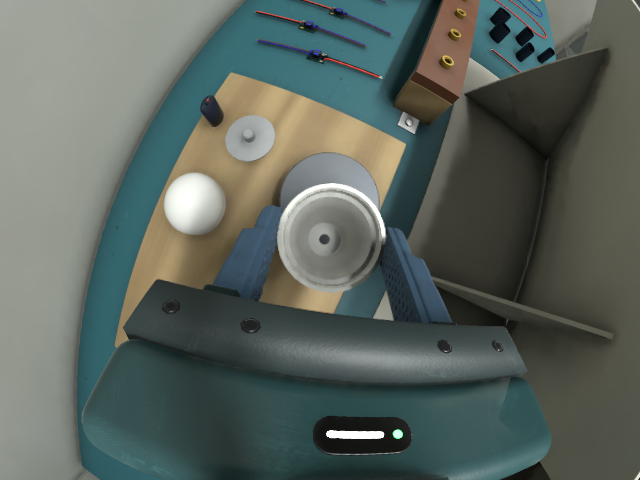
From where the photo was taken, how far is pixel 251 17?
26.8 cm

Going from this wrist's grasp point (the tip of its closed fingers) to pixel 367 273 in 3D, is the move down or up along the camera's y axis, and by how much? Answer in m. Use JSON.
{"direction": "down", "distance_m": 0.023}

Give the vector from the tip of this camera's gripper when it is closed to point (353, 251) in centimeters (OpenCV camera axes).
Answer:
(1.4, 1.2, 1.5)

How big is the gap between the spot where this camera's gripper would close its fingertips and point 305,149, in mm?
138

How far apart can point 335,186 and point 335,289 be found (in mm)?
57

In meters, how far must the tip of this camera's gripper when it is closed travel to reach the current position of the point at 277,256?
0.11

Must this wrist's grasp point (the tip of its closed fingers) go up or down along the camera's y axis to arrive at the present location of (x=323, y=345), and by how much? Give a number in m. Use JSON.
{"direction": "down", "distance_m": 0.029}

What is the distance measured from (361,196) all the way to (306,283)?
57 mm

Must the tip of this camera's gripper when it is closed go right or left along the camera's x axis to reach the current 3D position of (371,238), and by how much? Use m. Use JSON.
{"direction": "right", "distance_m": 0.023}

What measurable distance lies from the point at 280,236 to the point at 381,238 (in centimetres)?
5.6

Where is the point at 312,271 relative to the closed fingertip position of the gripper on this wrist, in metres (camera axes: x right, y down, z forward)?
(-0.011, 0.023, 0.002)

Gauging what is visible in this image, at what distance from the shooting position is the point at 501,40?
0.939ft

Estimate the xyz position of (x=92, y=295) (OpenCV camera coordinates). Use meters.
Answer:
(-0.294, 0.072, 0.247)

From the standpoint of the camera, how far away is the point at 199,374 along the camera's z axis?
0.142 feet

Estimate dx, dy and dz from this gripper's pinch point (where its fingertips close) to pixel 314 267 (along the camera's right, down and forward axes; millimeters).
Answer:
(-10, 22, 8)

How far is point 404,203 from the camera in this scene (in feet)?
0.91

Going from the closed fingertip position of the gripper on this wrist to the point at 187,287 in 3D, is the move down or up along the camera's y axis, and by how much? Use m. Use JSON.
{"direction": "down", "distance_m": 0.017}

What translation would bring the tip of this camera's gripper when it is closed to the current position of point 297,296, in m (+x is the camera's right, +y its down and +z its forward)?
(-0.029, 0.060, 0.102)

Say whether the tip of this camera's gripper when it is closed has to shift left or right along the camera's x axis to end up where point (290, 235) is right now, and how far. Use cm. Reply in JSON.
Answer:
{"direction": "left", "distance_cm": 2.4}

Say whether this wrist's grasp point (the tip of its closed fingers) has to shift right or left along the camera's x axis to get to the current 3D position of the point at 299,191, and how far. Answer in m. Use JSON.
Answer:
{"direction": "left", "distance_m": 0.025}
